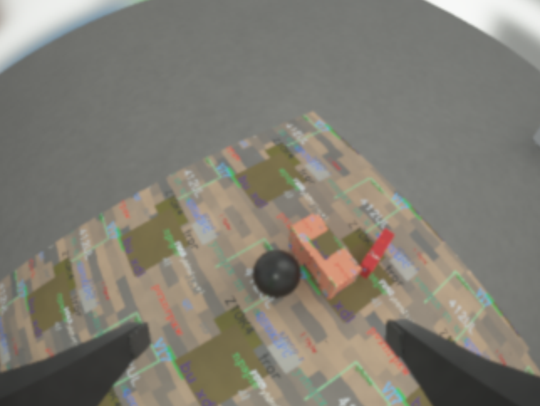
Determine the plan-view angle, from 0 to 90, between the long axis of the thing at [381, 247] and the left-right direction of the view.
About 51 deg.
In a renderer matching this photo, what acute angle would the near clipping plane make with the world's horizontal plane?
About 34 deg.
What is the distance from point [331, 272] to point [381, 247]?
About 85 mm.
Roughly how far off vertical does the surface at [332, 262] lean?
About 89 deg.
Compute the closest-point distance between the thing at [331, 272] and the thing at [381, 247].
About 14 mm.
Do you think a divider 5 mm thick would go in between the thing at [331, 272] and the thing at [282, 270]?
Yes.
